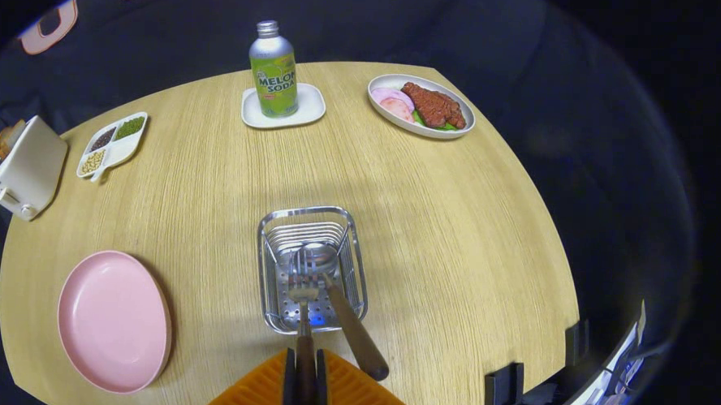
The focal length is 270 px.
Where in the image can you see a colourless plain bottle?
Not in view
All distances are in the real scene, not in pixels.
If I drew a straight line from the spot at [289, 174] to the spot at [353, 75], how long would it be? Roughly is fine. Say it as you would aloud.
Thirty-four centimetres
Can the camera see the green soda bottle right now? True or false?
True
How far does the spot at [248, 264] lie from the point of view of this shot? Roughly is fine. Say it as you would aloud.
Twenty-seven centimetres
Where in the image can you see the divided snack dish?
[114, 144]
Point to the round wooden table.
[446, 220]
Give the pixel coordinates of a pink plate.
[114, 321]
